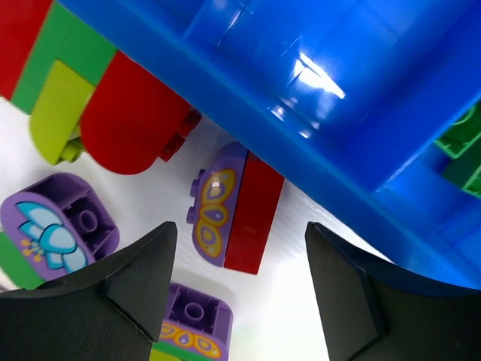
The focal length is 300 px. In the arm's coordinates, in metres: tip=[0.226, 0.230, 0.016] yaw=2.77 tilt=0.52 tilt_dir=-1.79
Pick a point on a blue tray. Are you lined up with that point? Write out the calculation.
Blue tray: pixel (340, 90)
Going straight down, the gripper lands at: (240, 227)
Offset right in the image ≈ 0.048 m
Offset up in the image ≈ 0.065 m
Image right, in the arm's axes = (cos(yaw), sin(yaw)) = (cos(2.77), sin(2.77)) = (-0.932, 0.363)
Image up, in the arm's axes = (-sin(yaw), cos(yaw)) = (-0.363, -0.932)
Move = offset right × image right + offset up × image up = 0.048 × (-0.932, 0.363) + 0.065 × (-0.363, -0.932) = (-0.068, -0.043) m
New position = tip + move = (0.226, 0.230) + (-0.068, -0.043) = (0.158, 0.187) m
Length of the move = √((-0.068)² + (-0.043)²) = 0.080 m
Lined up (within 0.02 m)? 0.080 ≥ 0.02, so no
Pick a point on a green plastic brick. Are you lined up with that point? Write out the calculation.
Green plastic brick: pixel (68, 40)
Going straight down, the gripper lands at: (240, 227)
Offset right in the image ≈ -0.071 m
Offset up in the image ≈ 0.085 m
Image right, in the arm's axes = (cos(yaw), sin(yaw)) = (cos(2.77), sin(2.77)) = (-0.932, 0.363)
Image up, in the arm's axes = (-sin(yaw), cos(yaw)) = (-0.363, -0.932)
Move = offset right × image right + offset up × image up = -0.071 × (-0.932, 0.363) + 0.085 × (-0.363, -0.932) = (0.035, -0.105) m
New position = tip + move = (0.226, 0.230) + (0.035, -0.105) = (0.261, 0.125) m
Length of the move = √(0.035² + (-0.105)²) = 0.111 m
Lined up (within 0.02 m)? 0.111 ≥ 0.02, so no
